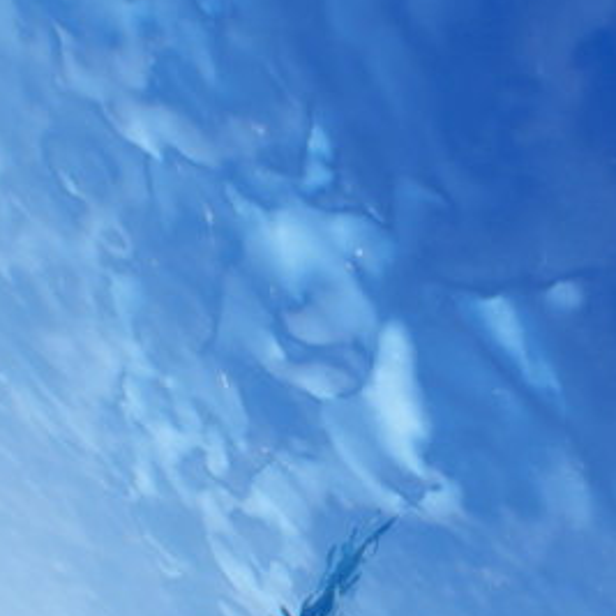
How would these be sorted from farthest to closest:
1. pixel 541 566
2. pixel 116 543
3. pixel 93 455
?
1. pixel 116 543
2. pixel 93 455
3. pixel 541 566

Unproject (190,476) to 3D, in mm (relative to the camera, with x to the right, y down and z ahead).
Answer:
(-2896, 4410, 19376)

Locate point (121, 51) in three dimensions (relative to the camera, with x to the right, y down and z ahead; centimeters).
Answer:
(-280, -394, 1370)

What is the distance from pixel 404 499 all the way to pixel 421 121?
7381 mm

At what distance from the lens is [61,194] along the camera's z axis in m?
16.8

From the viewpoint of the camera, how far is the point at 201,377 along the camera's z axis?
16.8 m

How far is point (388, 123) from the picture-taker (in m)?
10.8

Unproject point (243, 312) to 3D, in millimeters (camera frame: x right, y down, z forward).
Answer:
(-1111, 197, 14825)

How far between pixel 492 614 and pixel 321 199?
8933 mm

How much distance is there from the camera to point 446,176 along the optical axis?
10.5m

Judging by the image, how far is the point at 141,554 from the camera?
24.0 metres

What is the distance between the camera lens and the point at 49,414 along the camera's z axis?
74.5ft

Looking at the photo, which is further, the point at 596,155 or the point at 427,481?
the point at 427,481

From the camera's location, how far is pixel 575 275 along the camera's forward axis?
9.76 metres

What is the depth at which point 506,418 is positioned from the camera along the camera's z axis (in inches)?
459

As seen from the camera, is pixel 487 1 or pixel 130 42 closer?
pixel 487 1

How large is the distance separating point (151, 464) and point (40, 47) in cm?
1015

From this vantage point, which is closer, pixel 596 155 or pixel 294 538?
pixel 596 155

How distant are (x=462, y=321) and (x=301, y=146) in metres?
3.58

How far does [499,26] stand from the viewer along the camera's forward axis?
917cm

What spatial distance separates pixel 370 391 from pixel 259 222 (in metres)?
3.45

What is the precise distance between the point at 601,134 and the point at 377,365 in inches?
226

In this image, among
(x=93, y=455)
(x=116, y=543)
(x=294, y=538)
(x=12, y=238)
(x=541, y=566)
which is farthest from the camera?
(x=116, y=543)
